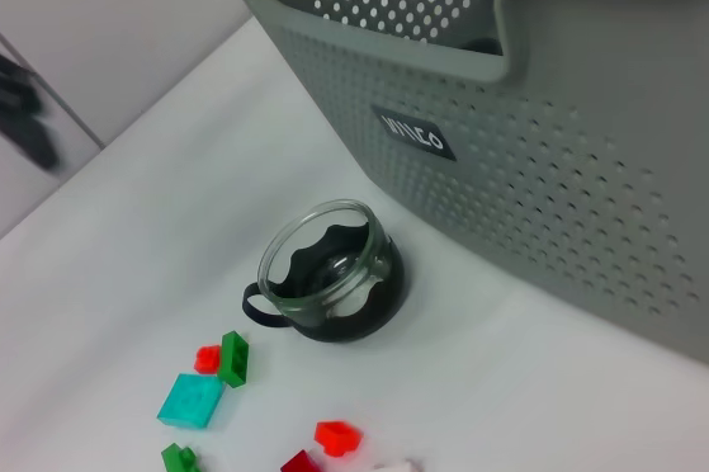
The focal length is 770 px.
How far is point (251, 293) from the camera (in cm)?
49.2
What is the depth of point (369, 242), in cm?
39.6
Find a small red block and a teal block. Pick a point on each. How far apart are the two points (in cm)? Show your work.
Small red block: pixel (338, 438), depth: about 36.6 cm
Teal block: pixel (192, 401), depth: about 44.5 cm
Difference in the image plane: about 8.2 cm
Depth difference = 44.5 - 36.6 = 7.9 cm
Distance = sqrt(difference in the image plane^2 + depth difference^2) = sqrt(8.2^2 + 7.9^2) = 11.4 cm
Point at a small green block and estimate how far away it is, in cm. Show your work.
Location: (234, 347)
Edge pixels: (230, 384), (237, 334)
Size in pixels = sqrt((237 - 230)^2 + (384 - 334)^2) = 50 px
Physical size: about 3.1 cm
Depth = focal length * physical size / size in pixels = 770 * 3.1 / 50 = 47.7 cm
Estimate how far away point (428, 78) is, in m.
0.283
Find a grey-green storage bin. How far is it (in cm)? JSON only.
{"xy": [552, 154], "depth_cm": 25.9}
